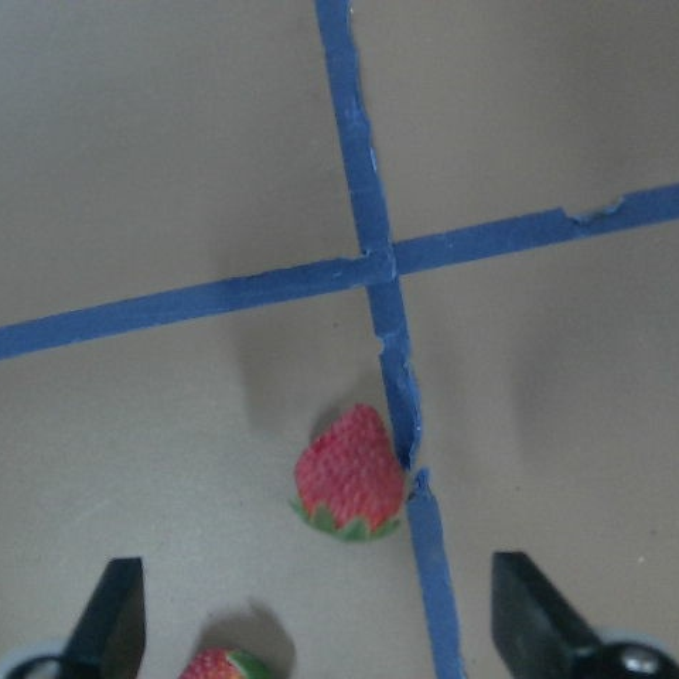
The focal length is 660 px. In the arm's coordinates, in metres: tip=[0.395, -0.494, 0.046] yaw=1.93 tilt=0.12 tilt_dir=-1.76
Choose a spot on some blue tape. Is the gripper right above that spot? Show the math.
Blue tape: pixel (425, 519)
Spot straight below the gripper: (319, 524)
Error right in the image ≈ 0.032 m
Error up in the image ≈ 0.001 m
Image right, in the arm's axes = (cos(yaw), sin(yaw)) = (cos(1.93), sin(1.93)) = (-0.352, 0.936)
Image up, in the arm's axes = (-sin(yaw), cos(yaw)) = (-0.936, -0.352)
Move = error right × image right + error up × image up = 0.032 × (-0.352, 0.936) + 0.001 × (-0.936, -0.352) = (-0.012, 0.030) m
New position = tip + move = (0.395, -0.494) + (-0.012, 0.030) = (0.383, -0.464) m
Length of the move = √((-0.012)² + 0.030²) = 0.032 m
Lined up (within 0.02 m)? 0.032 ≥ 0.02, so no
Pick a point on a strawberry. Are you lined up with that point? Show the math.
Strawberry: pixel (350, 477)
Spot straight below the gripper: (319, 524)
Error right in the image ≈ 0.010 m
Error up in the image ≈ 0.016 m
Image right, in the arm's axes = (cos(yaw), sin(yaw)) = (cos(1.93), sin(1.93)) = (-0.352, 0.936)
Image up, in the arm's axes = (-sin(yaw), cos(yaw)) = (-0.936, -0.352)
Move = error right × image right + error up × image up = 0.010 × (-0.352, 0.936) + 0.016 × (-0.936, -0.352) = (-0.018, 0.004) m
New position = tip + move = (0.395, -0.494) + (-0.018, 0.004) = (0.377, -0.490) m
Length of the move = √((-0.018)² + 0.004²) = 0.018 m
Lined up (within 0.02 m)? 0.018 < 0.02, so yes
